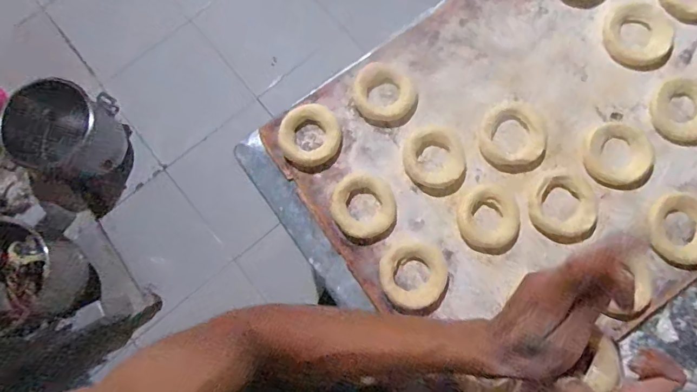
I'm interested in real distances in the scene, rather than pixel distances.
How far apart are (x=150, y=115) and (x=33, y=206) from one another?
473 millimetres

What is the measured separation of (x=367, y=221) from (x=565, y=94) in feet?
0.940

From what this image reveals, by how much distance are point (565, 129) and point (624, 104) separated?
81 mm

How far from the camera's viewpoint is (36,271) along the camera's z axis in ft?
3.470

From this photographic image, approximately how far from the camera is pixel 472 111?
527 mm

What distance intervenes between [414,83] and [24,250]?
42.12 inches

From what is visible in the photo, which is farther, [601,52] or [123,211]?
[123,211]

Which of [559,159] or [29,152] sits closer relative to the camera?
[559,159]

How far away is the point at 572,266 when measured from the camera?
29.0 centimetres

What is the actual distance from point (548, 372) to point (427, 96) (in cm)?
34.1

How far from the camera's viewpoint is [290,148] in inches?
20.05

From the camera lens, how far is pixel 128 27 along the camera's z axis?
5.098 feet

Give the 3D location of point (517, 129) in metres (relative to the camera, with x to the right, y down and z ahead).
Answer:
(0.200, -0.079, 0.506)

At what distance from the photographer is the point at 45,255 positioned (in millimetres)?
1079

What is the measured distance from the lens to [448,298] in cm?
48.8

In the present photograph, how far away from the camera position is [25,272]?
1047 mm

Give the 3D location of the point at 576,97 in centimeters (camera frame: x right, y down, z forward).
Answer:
(27.6, -12.0, 52.1)

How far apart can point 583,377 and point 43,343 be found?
1184 millimetres

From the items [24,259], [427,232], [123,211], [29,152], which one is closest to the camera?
[427,232]

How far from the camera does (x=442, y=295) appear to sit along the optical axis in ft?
1.564

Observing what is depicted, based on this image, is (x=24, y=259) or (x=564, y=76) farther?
(x=24, y=259)

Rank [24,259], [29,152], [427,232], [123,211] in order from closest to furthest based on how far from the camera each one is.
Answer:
[427,232] → [24,259] → [29,152] → [123,211]

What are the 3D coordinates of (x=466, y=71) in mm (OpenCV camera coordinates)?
(148, -156, 539)
